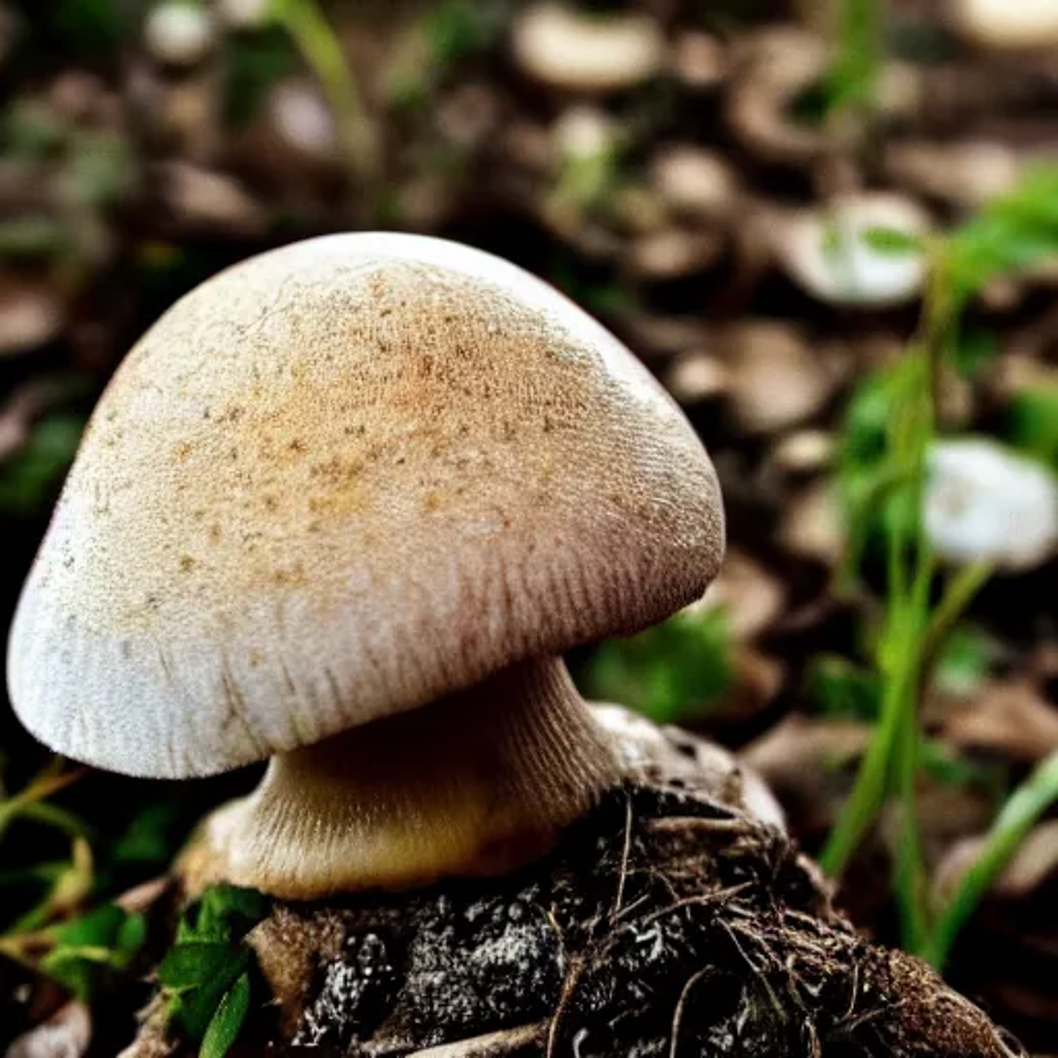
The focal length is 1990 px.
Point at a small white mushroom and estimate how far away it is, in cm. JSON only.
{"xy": [362, 563], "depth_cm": 14.5}
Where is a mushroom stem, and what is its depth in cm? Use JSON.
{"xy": [416, 794], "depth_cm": 16.2}
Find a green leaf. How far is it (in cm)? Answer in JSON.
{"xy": [94, 949], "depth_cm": 17.8}
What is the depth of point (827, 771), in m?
0.222
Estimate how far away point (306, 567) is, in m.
0.145
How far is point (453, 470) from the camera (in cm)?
14.8
